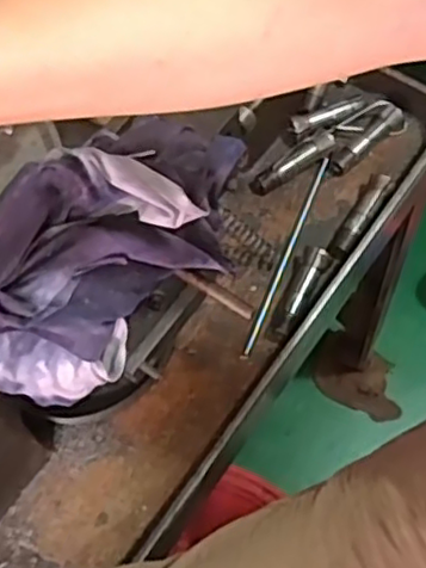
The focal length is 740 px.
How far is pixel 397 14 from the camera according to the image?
0.23m

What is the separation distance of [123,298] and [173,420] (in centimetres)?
22.7

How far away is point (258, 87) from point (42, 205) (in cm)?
14.5

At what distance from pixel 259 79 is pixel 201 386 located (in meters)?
0.36

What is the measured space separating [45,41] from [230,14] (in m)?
0.06

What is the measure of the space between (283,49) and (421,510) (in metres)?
0.25

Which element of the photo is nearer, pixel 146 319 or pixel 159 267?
pixel 159 267

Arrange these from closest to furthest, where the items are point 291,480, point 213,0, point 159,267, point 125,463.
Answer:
point 213,0 < point 159,267 < point 125,463 < point 291,480

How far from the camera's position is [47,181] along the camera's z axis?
0.36 meters

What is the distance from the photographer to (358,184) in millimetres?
635

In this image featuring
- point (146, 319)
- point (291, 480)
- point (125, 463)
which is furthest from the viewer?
point (291, 480)

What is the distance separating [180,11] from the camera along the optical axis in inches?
8.67

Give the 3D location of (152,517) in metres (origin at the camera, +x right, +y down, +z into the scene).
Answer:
(-0.043, 0.164, 0.549)

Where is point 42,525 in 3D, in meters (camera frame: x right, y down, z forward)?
(-0.121, 0.169, 0.550)

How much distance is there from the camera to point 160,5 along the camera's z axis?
219mm

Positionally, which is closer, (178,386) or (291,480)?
(178,386)

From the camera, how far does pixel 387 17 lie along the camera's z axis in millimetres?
226

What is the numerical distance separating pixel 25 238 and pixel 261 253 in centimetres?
29.1

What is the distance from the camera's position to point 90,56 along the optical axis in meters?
0.23

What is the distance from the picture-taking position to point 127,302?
367 millimetres

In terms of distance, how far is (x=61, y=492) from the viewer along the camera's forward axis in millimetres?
557

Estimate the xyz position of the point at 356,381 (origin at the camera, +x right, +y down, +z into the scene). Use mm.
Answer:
(235, 156, 1229)
